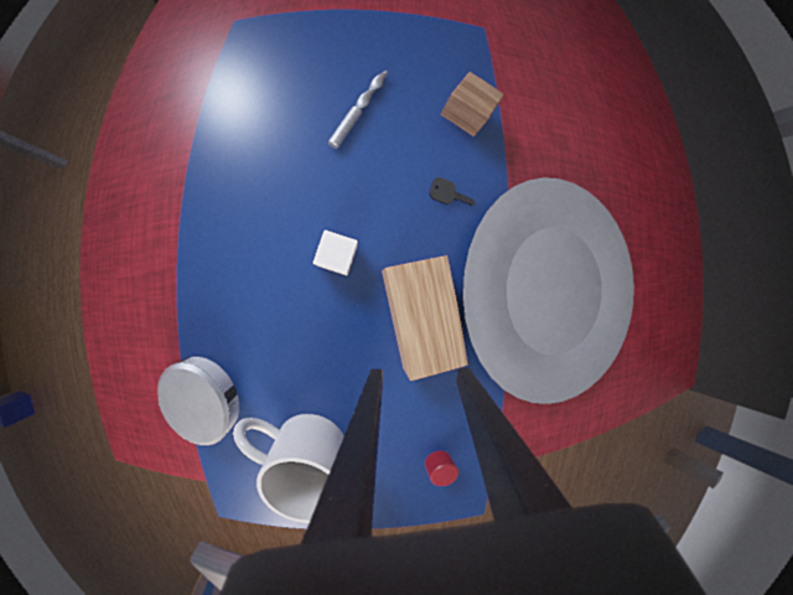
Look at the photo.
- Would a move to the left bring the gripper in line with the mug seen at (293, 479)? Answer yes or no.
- yes
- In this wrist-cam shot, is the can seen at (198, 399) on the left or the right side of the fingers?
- Left, judging by the image.
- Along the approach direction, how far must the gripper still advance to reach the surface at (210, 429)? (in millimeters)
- Close to 62mm.
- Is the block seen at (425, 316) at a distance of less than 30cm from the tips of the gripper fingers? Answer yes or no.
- yes
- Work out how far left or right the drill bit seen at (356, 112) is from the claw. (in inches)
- Estimate: 2.0in to the left.
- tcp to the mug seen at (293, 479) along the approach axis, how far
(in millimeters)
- Approx. 69mm.
